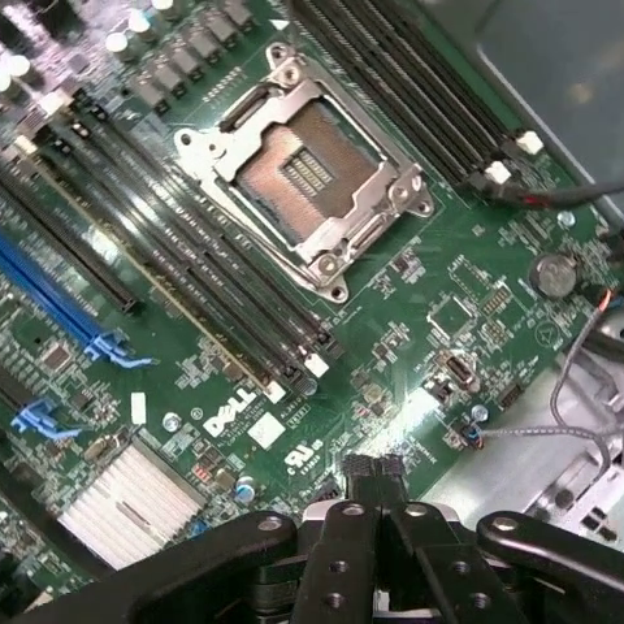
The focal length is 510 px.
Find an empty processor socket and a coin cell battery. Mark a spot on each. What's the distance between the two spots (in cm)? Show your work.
Empty processor socket: at (300, 169), depth ≈ 22.7 cm
Coin cell battery: at (557, 272), depth ≈ 24.0 cm
Difference across the image ≈ 12.7 cm
Depth difference = 24.0 - 22.7 = 1.3 cm
Total distance = √(difference across the image² + depth difference²) = √(12.7² + 1.3²) = 12.8 cm
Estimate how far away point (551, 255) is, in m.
0.24
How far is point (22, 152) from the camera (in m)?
0.20
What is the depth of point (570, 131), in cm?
22.7
